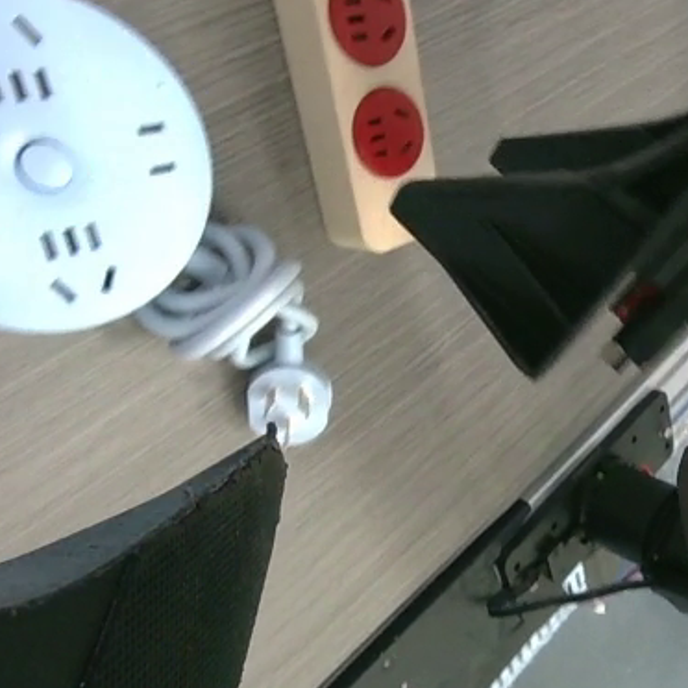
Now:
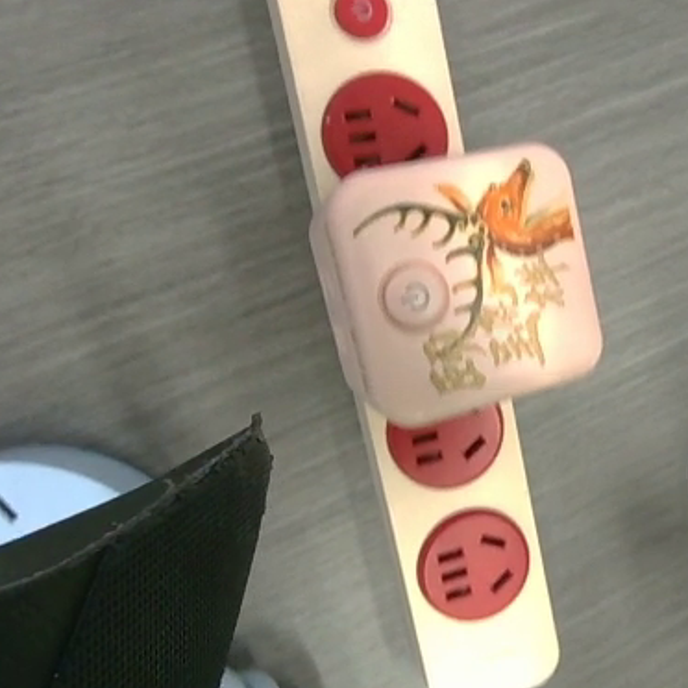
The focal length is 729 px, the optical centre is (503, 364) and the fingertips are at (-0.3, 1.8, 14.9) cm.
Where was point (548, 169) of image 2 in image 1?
out of view
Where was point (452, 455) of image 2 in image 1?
[373, 38]
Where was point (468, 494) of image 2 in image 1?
[385, 74]
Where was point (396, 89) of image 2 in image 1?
out of view
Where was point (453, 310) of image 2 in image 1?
out of view
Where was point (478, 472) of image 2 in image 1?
[390, 56]
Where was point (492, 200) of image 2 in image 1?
out of view
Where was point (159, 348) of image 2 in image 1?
out of view
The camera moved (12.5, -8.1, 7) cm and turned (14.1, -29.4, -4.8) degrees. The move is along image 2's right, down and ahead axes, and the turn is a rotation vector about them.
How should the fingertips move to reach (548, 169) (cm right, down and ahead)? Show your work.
Match in image 1: out of view, so can't triangulate
Estimated depth ≈ 16.3 cm
Right of the camera = (x - centre x) · depth / focal length = (548 - 503) · 16.3 / 729 = 1.0 cm
Down from the camera = (y - centre y) · depth / focal length = (169 - 364) · 16.3 / 729 = -4.4 cm
From the fingertips = (right, down, depth) - fingertips = (1.0, -4.4, 16.3) - (-0.3, 1.8, 14.9) = (1.3, -6.2, 1.4) cm
Between the fingers? no
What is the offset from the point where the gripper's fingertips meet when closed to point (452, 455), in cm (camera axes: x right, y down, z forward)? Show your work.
Match in image 1: (373, 38)
Lens distortion: small
Without the rotation = (373, 38) rotated by (-14.1, 29.4, 4.8) degrees = (775, 235)
Disparity in x = 775 - 452 = 323 px
Pixels from centre = 775 - 503 = 272 px
Depth = (focal length · move right - pixels from centre · move ahead) / disparity = (729 · 12.5 - 272 · 7) / 323 = (9112.5 - 1904) / 323 = 7208.5 / 323 = 22.3 cm
Right of the camera = (x - centre x) · depth / focal length = (452 - 503) · 22.3 / 729 = -1.6 cm
Down from the camera = (y - centre y) · depth / focal length = (455 - 364) · 22.3 / 729 = 2.8 cm
From the fingertips = (right, down, depth) - fingertips = (-1.6, 2.8, 22.3) - (-0.3, 1.8, 14.9) = (-1.3, 1.0, 7.4) cm
Between the fingers? no
